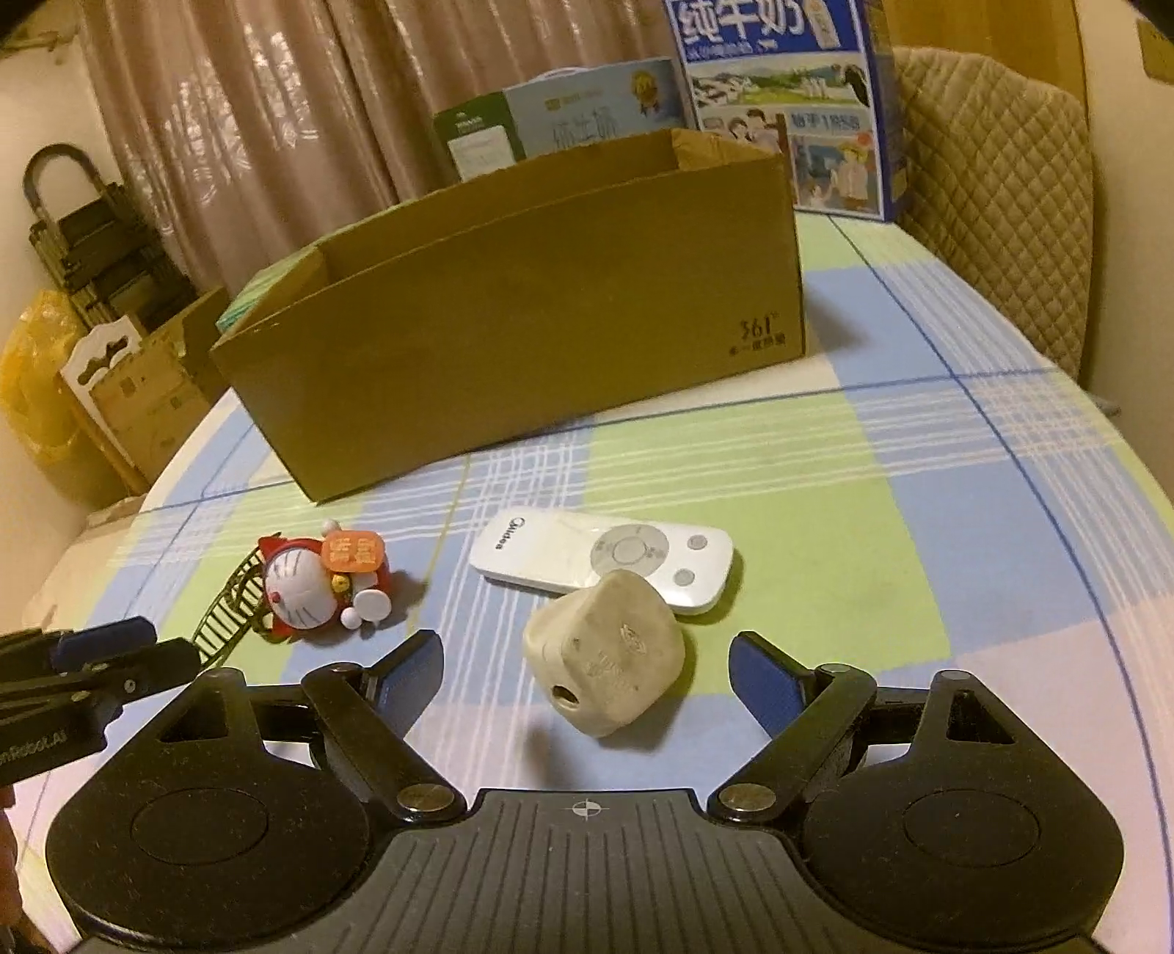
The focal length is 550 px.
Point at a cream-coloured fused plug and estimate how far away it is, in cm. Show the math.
Location: (605, 650)
Edge pixels: (575, 591), (641, 714)
Size in the image = √((641 − 575)² + (714 − 591)²) = 140 px
Actual size ≈ 4.5 cm
Depth = focal length × actual size ÷ size in the image = 550 × 4.5 ÷ 140 = 17.7 cm
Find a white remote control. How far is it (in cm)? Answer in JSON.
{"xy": [556, 551], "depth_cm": 23.4}
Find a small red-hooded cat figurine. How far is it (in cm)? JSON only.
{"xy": [336, 577], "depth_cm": 23.5}
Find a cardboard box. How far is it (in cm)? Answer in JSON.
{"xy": [548, 289], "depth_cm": 26.7}
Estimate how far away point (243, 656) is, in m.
0.254
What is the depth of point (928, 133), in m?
0.447
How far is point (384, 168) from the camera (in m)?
1.273
